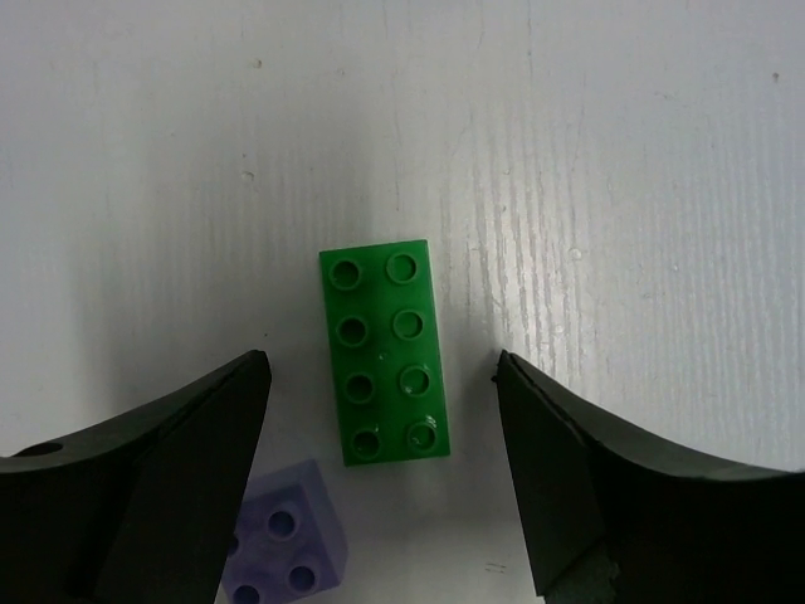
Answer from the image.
Prompt: After mirroring the image left-to-right, which would appear higher, the green two-by-four lego at (384, 355) or the lilac lego at (279, 550)?
Response: the green two-by-four lego

Prompt: If you scatter-plot the objects' pixel coordinates on matplotlib's default y-up axes without inverting them, which of the lilac lego at (279, 550) or the green two-by-four lego at (384, 355) is plotted lower?
Response: the green two-by-four lego

